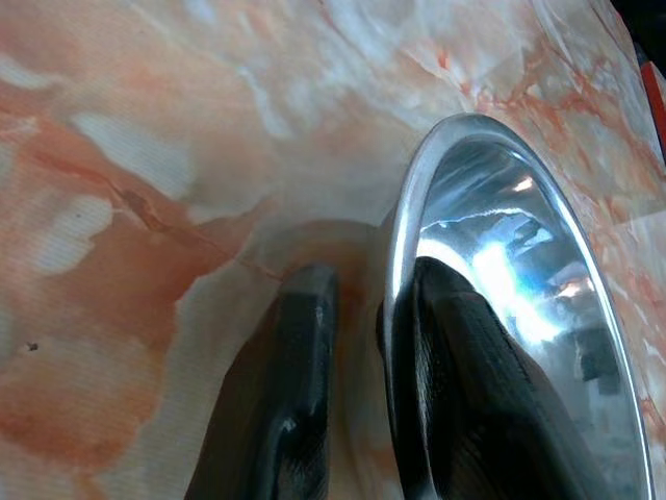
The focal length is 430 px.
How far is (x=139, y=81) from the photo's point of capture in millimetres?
127

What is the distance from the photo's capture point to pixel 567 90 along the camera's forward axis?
39.5cm

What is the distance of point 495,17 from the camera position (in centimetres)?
34.0

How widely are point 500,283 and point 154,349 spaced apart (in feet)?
0.47

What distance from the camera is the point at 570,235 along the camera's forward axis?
185 mm

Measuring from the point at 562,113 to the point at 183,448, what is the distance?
1.281 feet

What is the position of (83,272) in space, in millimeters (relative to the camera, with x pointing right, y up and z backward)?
(-61, -6, -101)

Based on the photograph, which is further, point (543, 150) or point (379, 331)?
point (543, 150)

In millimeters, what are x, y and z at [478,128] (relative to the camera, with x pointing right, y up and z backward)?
(44, 38, -133)

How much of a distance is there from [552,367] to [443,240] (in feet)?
0.25

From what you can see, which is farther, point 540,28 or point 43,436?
point 540,28

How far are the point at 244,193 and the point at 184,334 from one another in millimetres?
49

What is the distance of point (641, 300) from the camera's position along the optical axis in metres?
0.34

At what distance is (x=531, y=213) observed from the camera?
17.7 cm

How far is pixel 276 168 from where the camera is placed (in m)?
0.15

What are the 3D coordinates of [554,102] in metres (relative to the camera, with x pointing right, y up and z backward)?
(0.186, 0.126, -0.362)

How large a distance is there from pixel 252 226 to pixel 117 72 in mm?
59

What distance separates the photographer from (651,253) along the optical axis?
39.6cm

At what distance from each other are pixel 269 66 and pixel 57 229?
3.91 inches

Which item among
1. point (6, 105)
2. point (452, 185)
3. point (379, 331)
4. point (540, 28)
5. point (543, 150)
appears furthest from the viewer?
point (540, 28)

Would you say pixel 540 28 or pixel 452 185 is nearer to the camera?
pixel 452 185

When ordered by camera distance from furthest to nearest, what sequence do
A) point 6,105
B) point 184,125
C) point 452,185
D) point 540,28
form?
point 540,28 → point 452,185 → point 184,125 → point 6,105

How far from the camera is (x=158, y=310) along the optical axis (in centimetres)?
10.8
